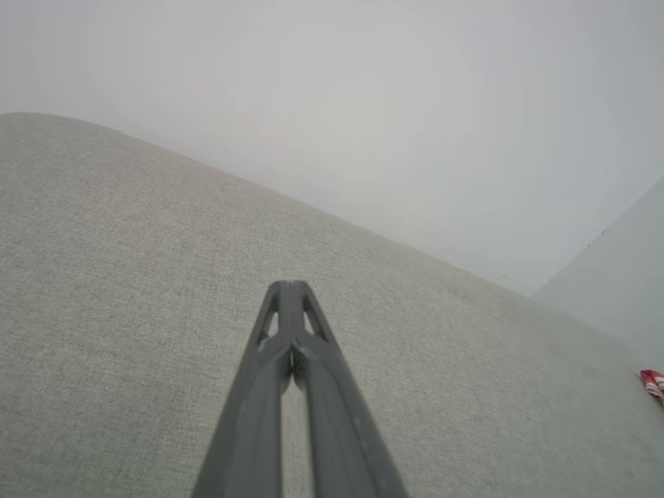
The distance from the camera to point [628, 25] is 20.0 in.
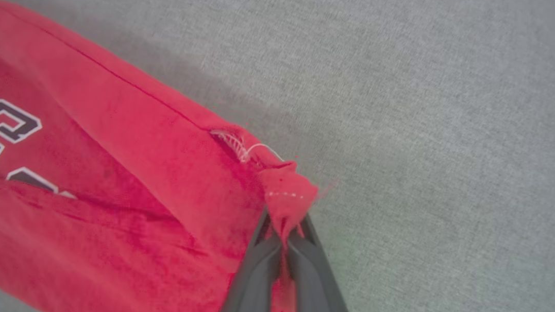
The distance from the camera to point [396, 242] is 6.5 in.
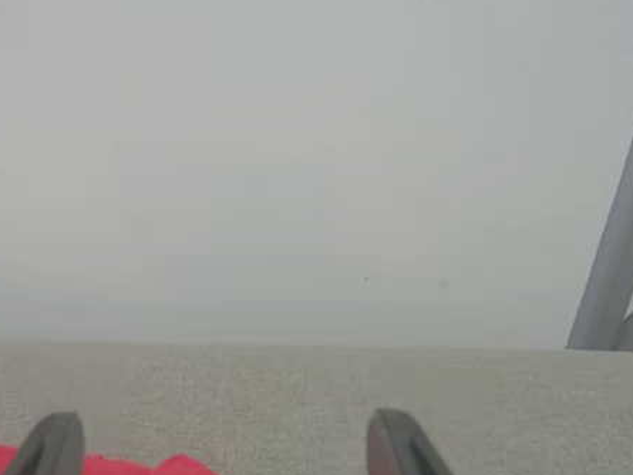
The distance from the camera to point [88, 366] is 14.3 in.
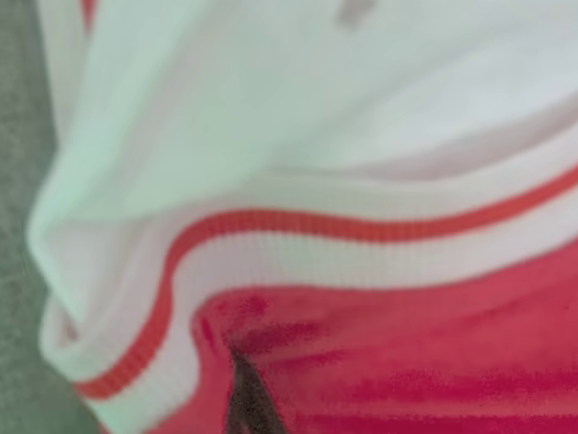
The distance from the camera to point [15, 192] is 3.3 in.
